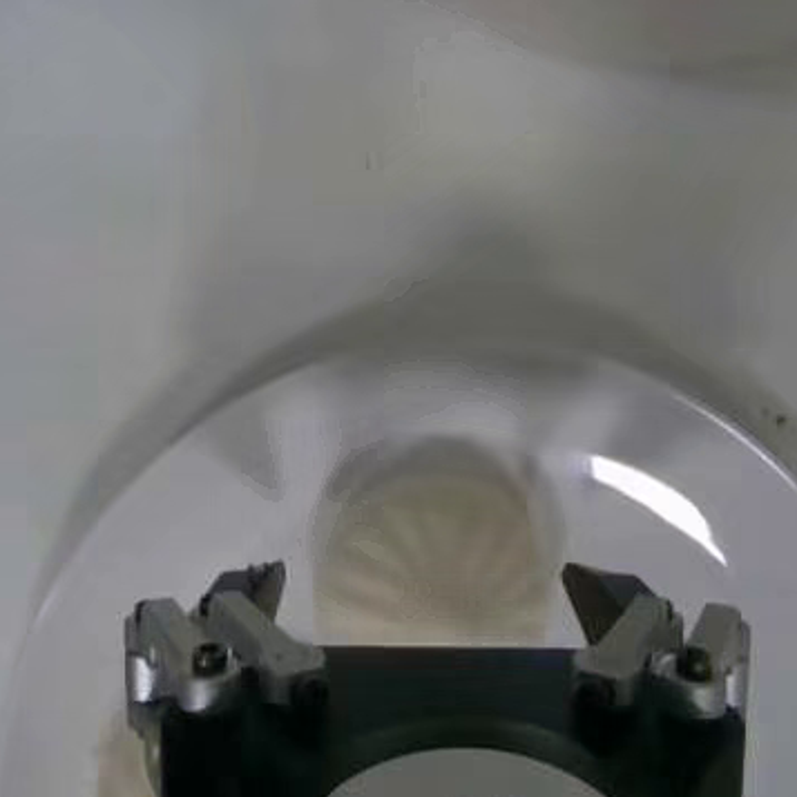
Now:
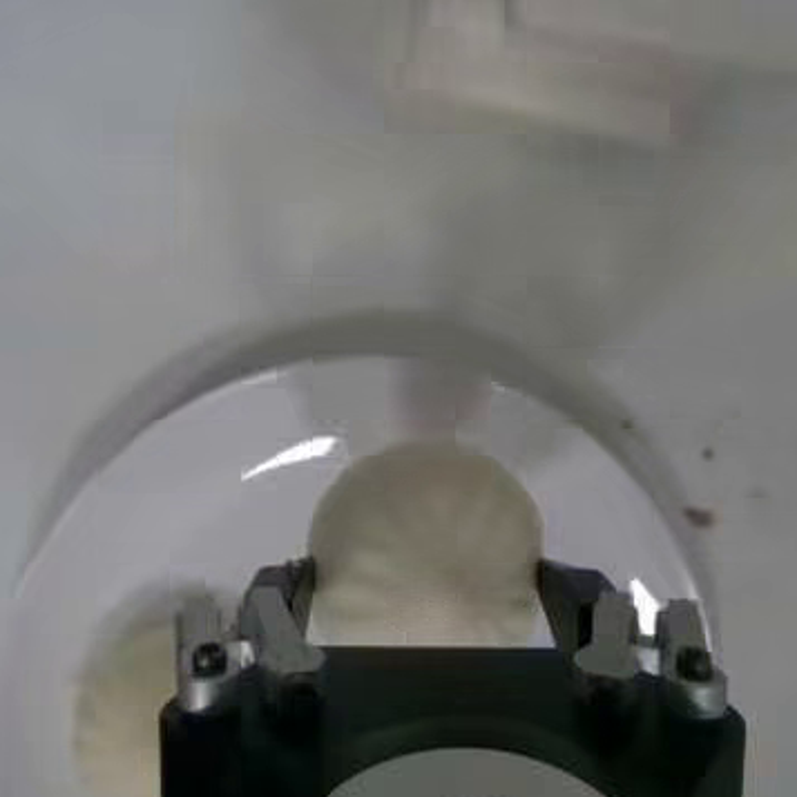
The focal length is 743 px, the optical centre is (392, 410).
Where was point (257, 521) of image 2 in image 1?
[324, 543]
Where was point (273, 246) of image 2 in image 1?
[339, 204]
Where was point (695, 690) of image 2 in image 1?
on the gripper
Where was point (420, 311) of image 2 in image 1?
[521, 281]
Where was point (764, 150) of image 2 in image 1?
out of view
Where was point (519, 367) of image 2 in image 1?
[644, 349]
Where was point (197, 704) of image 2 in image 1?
on the gripper
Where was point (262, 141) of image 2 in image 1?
[324, 77]
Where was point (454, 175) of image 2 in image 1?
[560, 113]
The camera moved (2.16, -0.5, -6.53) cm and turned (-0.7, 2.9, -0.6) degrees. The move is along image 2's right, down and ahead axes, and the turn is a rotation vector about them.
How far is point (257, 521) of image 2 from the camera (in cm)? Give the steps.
Match in image 1: (324, 543)
Lens distortion: small
Without the rotation = (324, 543) rotated by (0.7, -2.9, 0.6) degrees = (285, 533)
Parallax in x = 285 − 257 = 28 px
Pixels from centre = 285 − 392 = -107 px
Depth = (focal length × move right − pixels from centre × move ahead) / parallax = (743 × 2.16 − (-107) × (-6.53)) / 28 = (1604.88 − 698.71) / 28 = 906.17 / 28 = 32.4 cm
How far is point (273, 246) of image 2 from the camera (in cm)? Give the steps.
Match in image 1: (339, 204)
Lens distortion: small
Without the rotation = (339, 204) rotated by (0.7, -2.9, 0.6) degrees = (303, 192)
Parallax in y = 192 − 246 = -54 px
Pixels from centre = 192 − 410 = -218 px
Depth = (focal length × move down − pixels from centre × move ahead) / parallax = (743 × (-0.5) − (-218) × (-6.53)) / (-54) = (-371.5 − 1423.54) / (-54) = -1795.04 / (-54) = 33.2 cm
